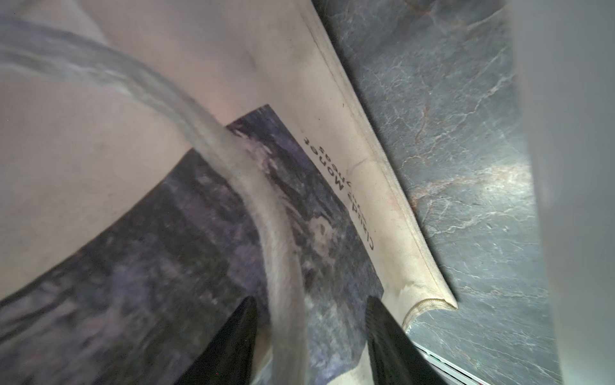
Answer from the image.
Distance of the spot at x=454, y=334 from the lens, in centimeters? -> 27.1
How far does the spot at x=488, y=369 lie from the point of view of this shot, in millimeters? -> 261
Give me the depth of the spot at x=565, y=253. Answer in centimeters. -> 13.8
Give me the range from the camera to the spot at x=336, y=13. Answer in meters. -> 0.156
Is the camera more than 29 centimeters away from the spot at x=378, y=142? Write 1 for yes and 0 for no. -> 0
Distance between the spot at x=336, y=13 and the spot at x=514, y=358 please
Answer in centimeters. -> 34.6
